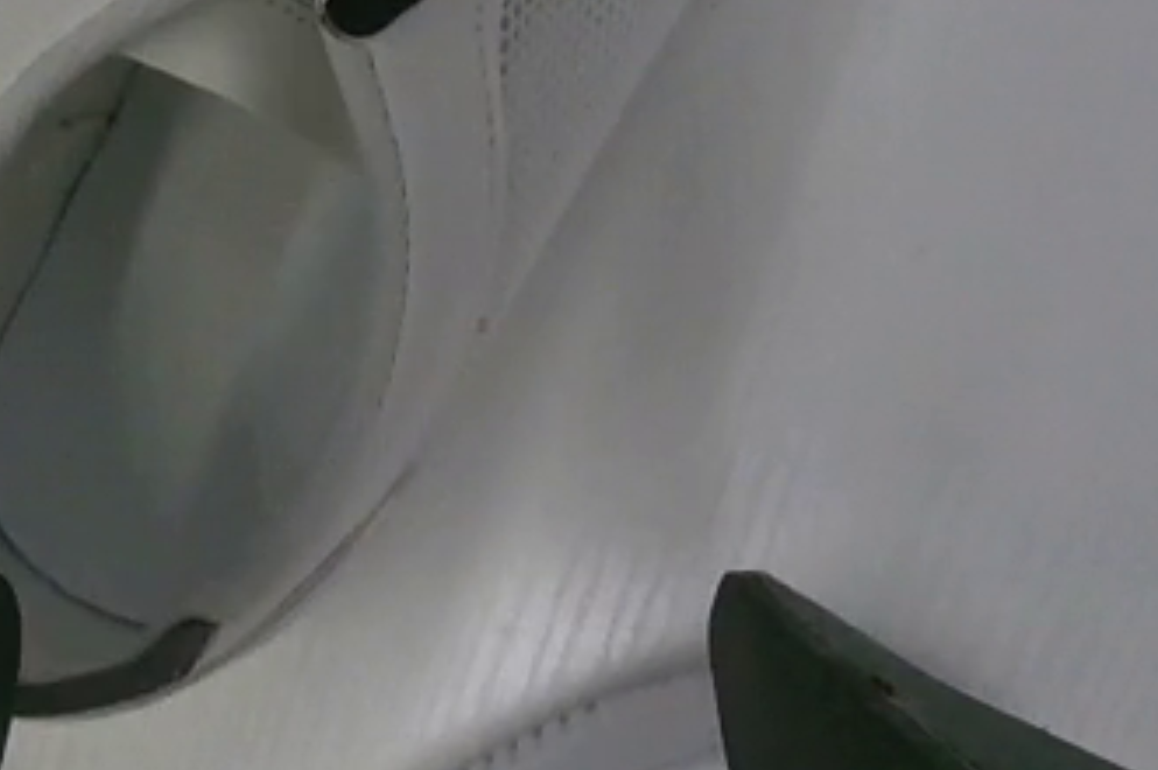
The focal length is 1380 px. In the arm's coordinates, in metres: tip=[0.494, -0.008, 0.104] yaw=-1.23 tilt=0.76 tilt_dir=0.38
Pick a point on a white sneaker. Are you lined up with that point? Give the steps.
White sneaker: at (211, 260)
Going straight down, the gripper lands at: (369, 559)
Offset right in the picture ≈ -0.029 m
Offset up in the picture ≈ 0.036 m
Picture right, in the arm's axes = (cos(yaw), sin(yaw)) = (cos(-1.23), sin(-1.23)) = (0.334, -0.942)
Picture up, in the arm's axes = (-sin(yaw), cos(yaw)) = (0.942, 0.334)
Move = offset right × picture right + offset up × picture up = -0.029 × (0.334, -0.942) + 0.036 × (0.942, 0.334) = (0.024, 0.039) m
New position = tip + move = (0.494, -0.008) + (0.024, 0.039) = (0.518, 0.031) m
Distance to move = √(0.024² + 0.039²) = 0.046 m
Lined up (within 0.02 m)? 0.046 ≥ 0.02, so no
